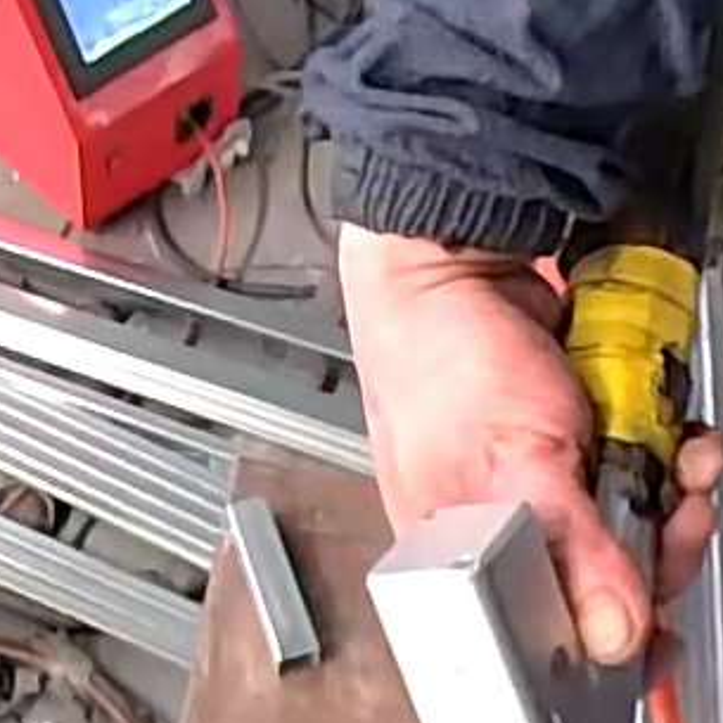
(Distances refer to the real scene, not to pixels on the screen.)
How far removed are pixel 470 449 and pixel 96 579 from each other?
1019 mm

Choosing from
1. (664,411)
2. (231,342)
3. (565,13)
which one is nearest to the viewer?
(565,13)

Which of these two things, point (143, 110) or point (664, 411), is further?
point (143, 110)

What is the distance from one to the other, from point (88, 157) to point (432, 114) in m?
1.216

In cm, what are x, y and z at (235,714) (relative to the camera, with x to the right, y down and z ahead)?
(-5.8, 16.2, 64.0)

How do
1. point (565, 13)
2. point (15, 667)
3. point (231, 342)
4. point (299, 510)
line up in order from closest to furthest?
1. point (565, 13)
2. point (299, 510)
3. point (15, 667)
4. point (231, 342)

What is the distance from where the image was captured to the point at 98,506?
140.3 centimetres

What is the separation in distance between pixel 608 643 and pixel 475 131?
141 mm

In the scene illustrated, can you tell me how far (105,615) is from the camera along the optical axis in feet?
4.392

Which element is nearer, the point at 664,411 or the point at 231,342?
the point at 664,411

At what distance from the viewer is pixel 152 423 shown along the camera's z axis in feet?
4.766

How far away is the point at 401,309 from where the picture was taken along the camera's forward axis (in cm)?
40.5

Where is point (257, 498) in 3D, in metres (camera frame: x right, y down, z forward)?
(-0.052, 0.068, 0.687)

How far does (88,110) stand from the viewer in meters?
1.506

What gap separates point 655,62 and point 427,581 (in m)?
0.172

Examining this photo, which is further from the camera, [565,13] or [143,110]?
[143,110]

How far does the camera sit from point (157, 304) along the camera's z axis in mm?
1522

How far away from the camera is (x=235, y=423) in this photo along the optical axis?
1463 mm

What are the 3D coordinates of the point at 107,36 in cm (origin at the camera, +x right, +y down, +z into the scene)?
(-27.6, -35.4, 147.5)

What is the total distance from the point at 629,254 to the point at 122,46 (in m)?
1.143

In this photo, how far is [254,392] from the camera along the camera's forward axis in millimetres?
1465

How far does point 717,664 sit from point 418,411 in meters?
0.178

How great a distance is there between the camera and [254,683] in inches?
25.43
